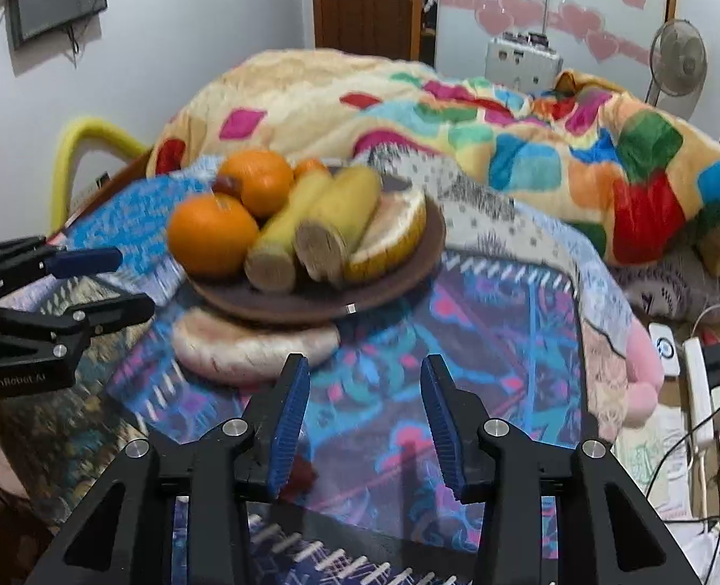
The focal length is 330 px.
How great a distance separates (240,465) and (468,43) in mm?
2102

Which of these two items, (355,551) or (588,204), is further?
(588,204)

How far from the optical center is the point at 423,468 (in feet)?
0.46

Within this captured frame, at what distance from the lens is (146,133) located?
116.3 cm

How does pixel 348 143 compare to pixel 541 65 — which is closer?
pixel 348 143

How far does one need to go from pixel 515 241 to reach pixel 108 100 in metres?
1.50

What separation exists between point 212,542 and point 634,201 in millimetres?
597

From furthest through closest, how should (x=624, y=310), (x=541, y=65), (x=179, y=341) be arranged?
(x=541, y=65) → (x=624, y=310) → (x=179, y=341)

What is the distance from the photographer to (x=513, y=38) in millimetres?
1176

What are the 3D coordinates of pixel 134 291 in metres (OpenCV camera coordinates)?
(-0.180, 0.001, 0.224)

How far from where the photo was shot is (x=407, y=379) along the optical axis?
17.4cm

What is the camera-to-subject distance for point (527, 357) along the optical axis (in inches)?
6.98

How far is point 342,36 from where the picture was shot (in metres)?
2.08

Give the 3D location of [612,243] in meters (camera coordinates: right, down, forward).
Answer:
(0.371, -0.069, 0.387)

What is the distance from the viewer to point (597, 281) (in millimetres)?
371

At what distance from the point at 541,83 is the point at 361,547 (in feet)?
5.71

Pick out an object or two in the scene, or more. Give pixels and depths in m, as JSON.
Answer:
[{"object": "bright patchwork blanket", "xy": [534, 141], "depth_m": 0.482}, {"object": "brown plate", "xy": [404, 277], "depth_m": 0.198}, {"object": "pale melon slice", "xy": [393, 228], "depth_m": 0.212}, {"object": "loose dark red fruit", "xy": [301, 472], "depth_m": 0.139}]

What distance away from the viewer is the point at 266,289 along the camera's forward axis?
205mm
